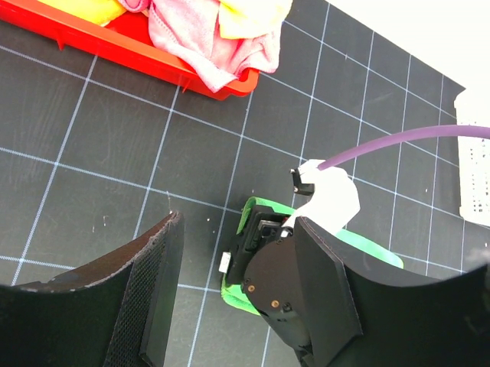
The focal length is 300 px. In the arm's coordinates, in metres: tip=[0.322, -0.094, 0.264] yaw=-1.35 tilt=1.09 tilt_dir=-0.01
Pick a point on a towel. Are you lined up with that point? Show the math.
Towel: pixel (182, 26)
Spot straight below the gripper: (158, 230)
Offset right in the image ≈ 0.005 m
Offset up in the image ≈ 0.232 m
Image right, in the arm's axes = (cos(yaw), sin(yaw)) = (cos(-1.35), sin(-1.35)) = (0.219, -0.976)
Image up, in the arm's axes = (-sin(yaw), cos(yaw)) = (0.976, 0.219)
Move = offset right × image right + offset up × image up = 0.005 × (0.219, -0.976) + 0.232 × (0.976, 0.219) = (0.228, 0.046) m
Goal = tip + move = (0.322, -0.094) + (0.228, 0.046) = (0.550, -0.048) m
Length of the move = √(0.228² + 0.046²) = 0.233 m
Lined up (within 0.02 m)? 0.233 ≥ 0.02, so no
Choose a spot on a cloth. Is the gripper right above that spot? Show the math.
Cloth: pixel (243, 18)
Spot straight below the gripper: (158, 230)
Offset right in the image ≈ 0.064 m
Offset up in the image ≈ 0.233 m
Image right, in the arm's axes = (cos(yaw), sin(yaw)) = (cos(-1.35), sin(-1.35)) = (0.219, -0.976)
Image up, in the arm's axes = (-sin(yaw), cos(yaw)) = (0.976, 0.219)
Move = offset right × image right + offset up × image up = 0.064 × (0.219, -0.976) + 0.233 × (0.976, 0.219) = (0.241, -0.011) m
Goal = tip + move = (0.322, -0.094) + (0.241, -0.011) = (0.563, -0.105) m
Length of the move = √(0.241² + (-0.011)²) = 0.241 m
Lined up (within 0.02 m)? 0.241 ≥ 0.02, so no
